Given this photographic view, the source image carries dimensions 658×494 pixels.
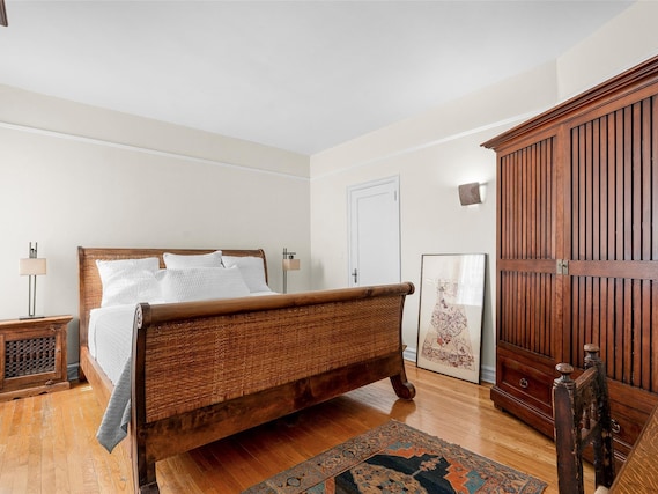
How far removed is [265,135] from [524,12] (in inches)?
121

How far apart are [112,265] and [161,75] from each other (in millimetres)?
1768

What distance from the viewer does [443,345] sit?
3.60 meters

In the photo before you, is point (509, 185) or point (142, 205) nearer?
point (509, 185)

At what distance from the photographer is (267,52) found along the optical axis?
276 centimetres

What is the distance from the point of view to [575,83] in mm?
2761

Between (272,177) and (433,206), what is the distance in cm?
228

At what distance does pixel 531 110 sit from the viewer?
307cm

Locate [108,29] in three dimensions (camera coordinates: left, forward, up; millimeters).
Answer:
(1471, 2503, 1449)

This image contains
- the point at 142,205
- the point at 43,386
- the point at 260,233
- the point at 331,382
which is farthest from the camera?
the point at 260,233

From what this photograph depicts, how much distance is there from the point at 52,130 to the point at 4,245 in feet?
3.72

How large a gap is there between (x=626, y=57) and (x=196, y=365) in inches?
126

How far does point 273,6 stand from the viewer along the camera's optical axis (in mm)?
2260

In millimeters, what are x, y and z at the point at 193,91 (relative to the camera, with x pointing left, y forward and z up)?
(1239, 3432, 1420)

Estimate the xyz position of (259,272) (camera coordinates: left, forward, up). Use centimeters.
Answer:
(82, 442, -30)

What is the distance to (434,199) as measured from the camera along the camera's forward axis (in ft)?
12.6

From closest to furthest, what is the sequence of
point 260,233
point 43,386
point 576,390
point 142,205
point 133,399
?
point 576,390 → point 133,399 → point 43,386 → point 142,205 → point 260,233

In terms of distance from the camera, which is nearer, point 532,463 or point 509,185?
point 532,463

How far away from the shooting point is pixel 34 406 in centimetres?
286

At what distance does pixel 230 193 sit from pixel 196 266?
114cm

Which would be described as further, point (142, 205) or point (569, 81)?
point (142, 205)

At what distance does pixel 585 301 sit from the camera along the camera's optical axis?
80.0 inches

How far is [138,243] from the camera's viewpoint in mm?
3964
